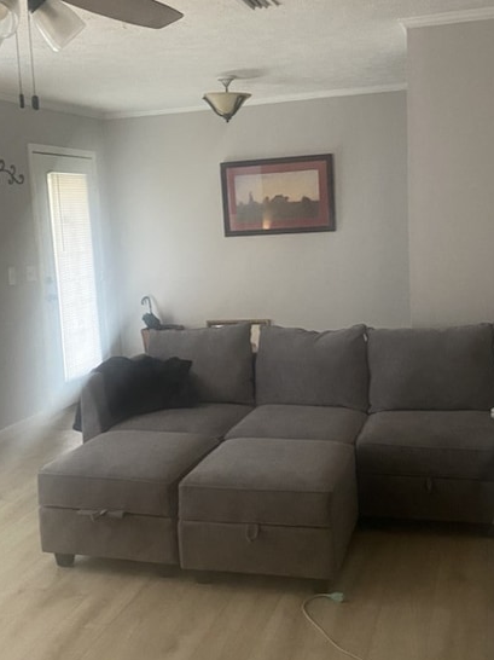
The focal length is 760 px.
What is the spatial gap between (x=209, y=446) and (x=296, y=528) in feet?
2.29

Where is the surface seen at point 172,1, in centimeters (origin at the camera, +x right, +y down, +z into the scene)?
(-33, -145, 332)

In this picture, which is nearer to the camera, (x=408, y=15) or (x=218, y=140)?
(x=408, y=15)

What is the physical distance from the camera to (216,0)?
3342 millimetres

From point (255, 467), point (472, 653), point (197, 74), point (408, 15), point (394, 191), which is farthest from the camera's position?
point (394, 191)

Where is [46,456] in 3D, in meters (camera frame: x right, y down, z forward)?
(-1.25, 0.79, 4.80)

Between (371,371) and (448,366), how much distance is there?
390mm

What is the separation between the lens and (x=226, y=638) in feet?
8.79

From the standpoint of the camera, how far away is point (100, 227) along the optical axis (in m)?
6.47

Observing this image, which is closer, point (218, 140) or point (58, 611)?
point (58, 611)

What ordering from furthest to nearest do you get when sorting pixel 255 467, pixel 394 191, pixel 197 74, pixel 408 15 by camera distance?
pixel 394 191 > pixel 197 74 > pixel 408 15 > pixel 255 467

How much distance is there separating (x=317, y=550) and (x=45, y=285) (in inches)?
138

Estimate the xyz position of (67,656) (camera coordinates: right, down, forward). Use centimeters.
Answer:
(-61, 110, 263)

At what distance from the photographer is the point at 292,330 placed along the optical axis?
13.5 feet

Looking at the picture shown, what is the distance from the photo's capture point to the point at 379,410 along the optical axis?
3.77 m

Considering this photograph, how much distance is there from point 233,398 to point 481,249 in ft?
5.03

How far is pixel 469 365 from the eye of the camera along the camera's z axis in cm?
366

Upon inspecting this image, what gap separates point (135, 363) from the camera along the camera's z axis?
396 cm

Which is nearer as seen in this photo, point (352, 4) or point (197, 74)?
point (352, 4)

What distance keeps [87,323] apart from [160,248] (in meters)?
0.89

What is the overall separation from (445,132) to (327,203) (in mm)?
2142

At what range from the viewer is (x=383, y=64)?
505cm

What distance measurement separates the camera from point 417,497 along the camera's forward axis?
10.9 feet
